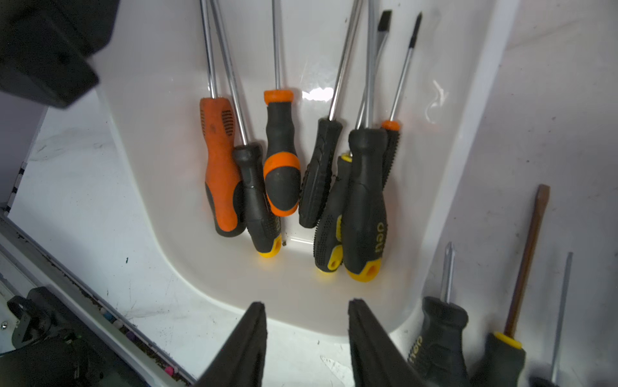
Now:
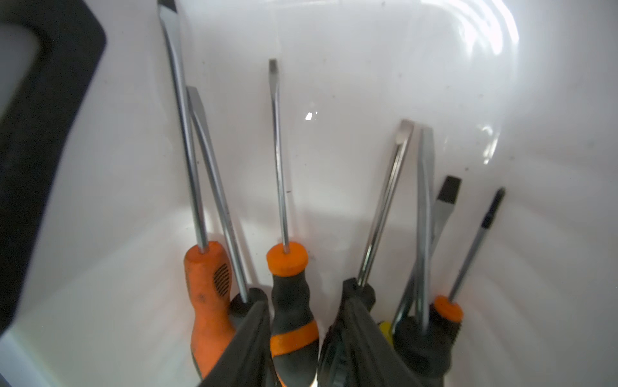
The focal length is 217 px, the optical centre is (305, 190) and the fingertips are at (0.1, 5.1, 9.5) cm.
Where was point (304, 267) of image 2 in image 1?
[290, 102]
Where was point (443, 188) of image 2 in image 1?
[380, 20]
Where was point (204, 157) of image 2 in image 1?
[215, 21]
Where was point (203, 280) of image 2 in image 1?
[214, 113]
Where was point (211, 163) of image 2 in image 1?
[220, 25]
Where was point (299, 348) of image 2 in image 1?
[284, 165]
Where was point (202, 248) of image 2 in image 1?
[213, 95]
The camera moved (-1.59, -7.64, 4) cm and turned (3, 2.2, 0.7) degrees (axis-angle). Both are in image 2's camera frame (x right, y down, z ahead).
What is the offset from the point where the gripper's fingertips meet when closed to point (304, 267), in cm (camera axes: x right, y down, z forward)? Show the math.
In image 1: (290, 102)
Lens distortion: small, but non-square pixels can throw off triangulation
Depth by eye: about 10.2 cm
Right of the camera: about 0.0 cm
Down from the camera: about 3.3 cm
Offset = (right, down, depth) - fingertips = (0.0, 3.3, 10.2) - (0.1, 5.1, 9.5) = (-0.1, -1.8, 0.7) cm
Would closing now pinch that exact spot? maybe
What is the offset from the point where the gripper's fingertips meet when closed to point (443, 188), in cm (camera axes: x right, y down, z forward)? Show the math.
In image 1: (380, 20)
Lens distortion: small, but non-square pixels can throw off triangulation
Depth by eye: about 8.6 cm
Right of the camera = (x - centre x) * depth / focal length = (443 - 305) * 8.6 / 217 = 5.5 cm
Down from the camera = (y - centre y) * depth / focal length = (188 - 190) * 8.6 / 217 = -0.1 cm
Offset = (right, down, depth) - fingertips = (5.5, -0.1, 8.6) - (0.1, 5.1, 9.5) = (5.4, -5.2, -0.9) cm
Would closing now pinch that exact spot? no
